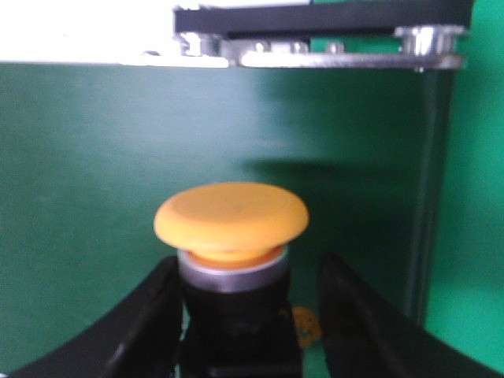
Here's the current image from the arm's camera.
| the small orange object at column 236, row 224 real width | 38 mm |
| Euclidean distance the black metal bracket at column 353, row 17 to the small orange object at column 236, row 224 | 102 mm |
